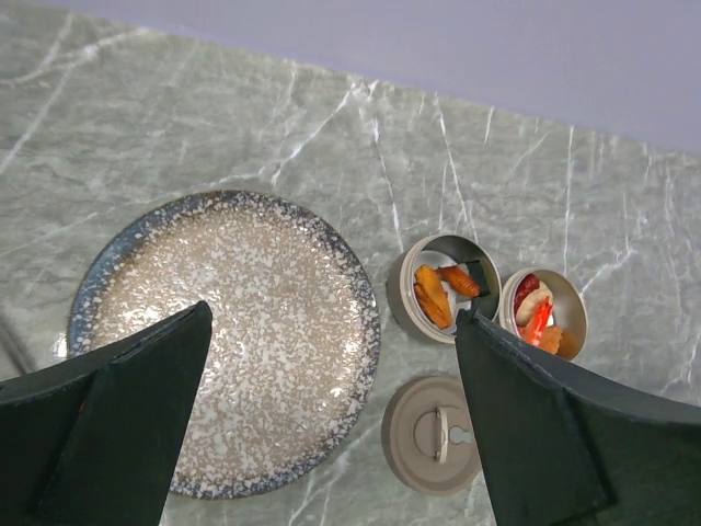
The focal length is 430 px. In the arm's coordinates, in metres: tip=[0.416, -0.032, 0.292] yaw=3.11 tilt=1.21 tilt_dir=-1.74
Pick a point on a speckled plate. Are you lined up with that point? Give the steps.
Speckled plate: pixel (288, 377)
Where the gripper would land, going straight down: (237, 367)
Offset right in the image ~ 0.047 m
Offset up in the image ~ -0.007 m
Image right, in the arm's axes = (cos(yaw), sin(yaw)) = (cos(3.11), sin(3.11)) = (-1.000, 0.032)
Image up, in the arm's axes = (-sin(yaw), cos(yaw)) = (-0.032, -1.000)
Move = offset right * image right + offset up * image up = 0.047 * (-1.000, 0.032) + (-0.007) * (-0.032, -1.000) = (-0.047, 0.009) m
New position = tip + move = (0.416, -0.032) + (-0.047, 0.009) = (0.369, -0.023) m
Distance to move = sqrt((-0.047)**2 + 0.009**2) = 0.048 m
Lined up (within 0.02 m)? 0.048 >= 0.02, so no
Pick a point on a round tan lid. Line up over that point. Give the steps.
Round tan lid: pixel (429, 448)
Where the gripper would land, going straight down: (237, 367)
Offset right in the image ~ 0.193 m
Offset up in the image ~ -0.072 m
Image right, in the arm's axes = (cos(yaw), sin(yaw)) = (cos(3.11), sin(3.11)) = (-1.000, 0.032)
Image up, in the arm's axes = (-sin(yaw), cos(yaw)) = (-0.032, -1.000)
Move = offset right * image right + offset up * image up = 0.193 * (-1.000, 0.032) + (-0.072) * (-0.032, -1.000) = (-0.191, 0.078) m
New position = tip + move = (0.416, -0.032) + (-0.191, 0.078) = (0.225, 0.046) m
Distance to move = sqrt((-0.191)**2 + 0.078**2) = 0.206 m
Lined up before the move (within 0.02 m)? 0.206 >= 0.02, so no
